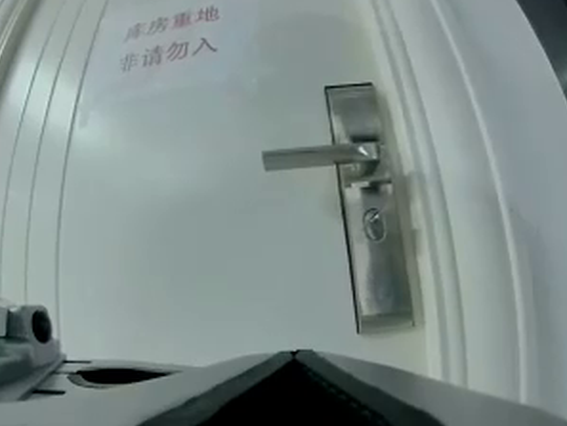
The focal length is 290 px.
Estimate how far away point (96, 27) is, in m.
0.457
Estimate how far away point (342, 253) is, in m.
0.349
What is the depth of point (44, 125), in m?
0.414
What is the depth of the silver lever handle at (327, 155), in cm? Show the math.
Physical span ≈ 12.2 cm
Edge pixels: (262, 158), (374, 154)
Span in pixels = √((374 − 262)² + (158 − 154)²) = 112 px
Depth = focal length × physical span / span in pixels = 290 × 12.2 / 112 = 31.6 cm
